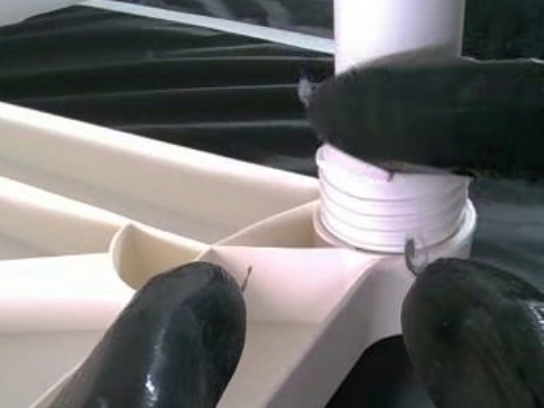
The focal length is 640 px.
<question>what is distance of the spot at pixel column 409, row 243 to the camera
Use millimeters. A rough figure will do.</question>
<answer>194</answer>
<question>what is distance of the spot at pixel column 482, row 164 to the camera
Use millimeters. A rough figure will do.</question>
<answer>159</answer>
<question>what is distance of the spot at pixel column 170, row 33 to the camera
Use millimeters. A rough figure will do.</question>
<answer>583</answer>
<question>what is distance of the spot at pixel column 335, row 136 to the camera
Use millimeters. A rough figure will do.</question>
<answer>183</answer>
<question>what is distance of the spot at pixel column 116, row 337 to the camera
Use millimeters. A rough figure will do.</question>
<answer>72</answer>
<question>what is distance of the spot at pixel column 532, row 391 to the camera
Use millimeters. A rough figure will do.</question>
<answer>61</answer>
<question>Report the point-to-point distance between the spot at pixel column 532, row 391 and the spot at pixel column 116, row 337. Use millimeters. A rough figure will do.</question>
<answer>45</answer>
<question>What distance is the spot at pixel column 374, row 195 from the camera at (millimeters)? A rough figure will do.</question>
<answer>188</answer>
